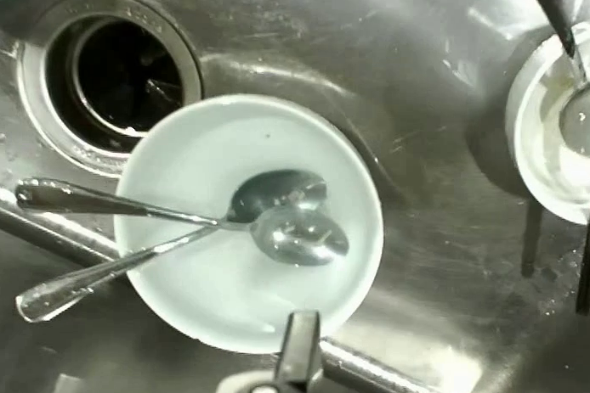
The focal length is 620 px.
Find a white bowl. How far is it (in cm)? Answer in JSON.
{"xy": [215, 288], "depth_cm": 41.2}
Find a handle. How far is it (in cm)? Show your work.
Pixel: (56, 294)
Opposite edges: (19, 313), (204, 228)
Apparent size = √((204 - 19)² + (313 - 228)²) = 204 px
Physical size ≈ 11.5 cm
Depth = focal length × physical size / apparent size = 620 × 11.5 / 204 = 35.0 cm
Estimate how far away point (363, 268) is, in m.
0.394
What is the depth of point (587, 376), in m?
0.482
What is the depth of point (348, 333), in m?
0.479
